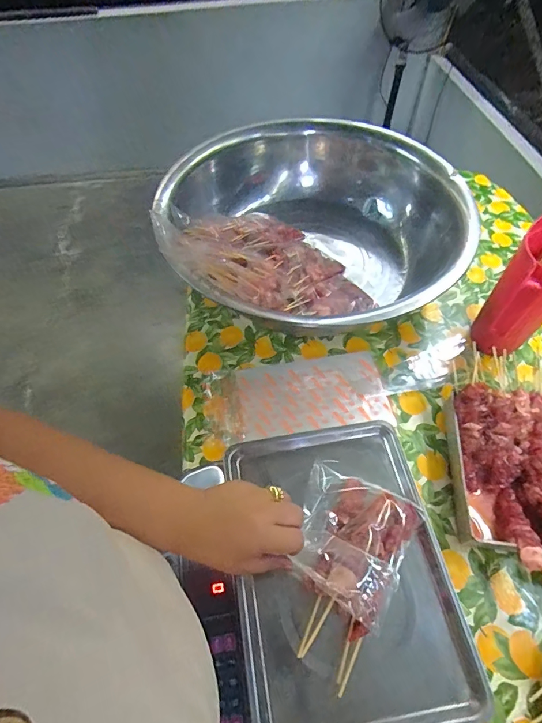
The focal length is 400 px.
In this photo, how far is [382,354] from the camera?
0.76 m

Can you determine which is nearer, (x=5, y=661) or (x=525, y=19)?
(x=5, y=661)

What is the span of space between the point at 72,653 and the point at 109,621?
31 millimetres

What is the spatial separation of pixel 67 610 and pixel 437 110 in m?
2.48

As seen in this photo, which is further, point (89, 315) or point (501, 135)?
point (89, 315)

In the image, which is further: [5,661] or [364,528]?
[364,528]

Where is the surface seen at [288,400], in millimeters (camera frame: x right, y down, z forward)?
(30, 68, 693)

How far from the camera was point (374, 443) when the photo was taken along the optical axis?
548mm

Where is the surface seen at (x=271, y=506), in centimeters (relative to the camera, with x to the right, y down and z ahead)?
(0.1, 15.2, 42.0)

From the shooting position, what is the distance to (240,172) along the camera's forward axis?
3.006 ft

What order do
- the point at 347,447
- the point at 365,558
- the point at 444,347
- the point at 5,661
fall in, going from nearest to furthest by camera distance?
the point at 5,661 < the point at 365,558 < the point at 347,447 < the point at 444,347

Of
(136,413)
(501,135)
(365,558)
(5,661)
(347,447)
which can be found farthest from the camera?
(136,413)

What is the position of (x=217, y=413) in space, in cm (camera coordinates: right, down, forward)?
(-8.9, 8.6, 66.8)

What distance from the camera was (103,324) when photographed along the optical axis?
176.1 centimetres

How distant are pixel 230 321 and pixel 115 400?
3.709 feet

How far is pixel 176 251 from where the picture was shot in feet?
2.19

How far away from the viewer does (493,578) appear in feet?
1.81

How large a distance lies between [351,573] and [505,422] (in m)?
0.35

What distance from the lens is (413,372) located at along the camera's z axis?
28.96 inches

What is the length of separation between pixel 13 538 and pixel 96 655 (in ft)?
0.23

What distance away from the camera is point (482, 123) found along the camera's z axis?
1456 mm

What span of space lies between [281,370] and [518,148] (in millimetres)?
1351

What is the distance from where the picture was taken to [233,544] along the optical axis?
15.70 inches
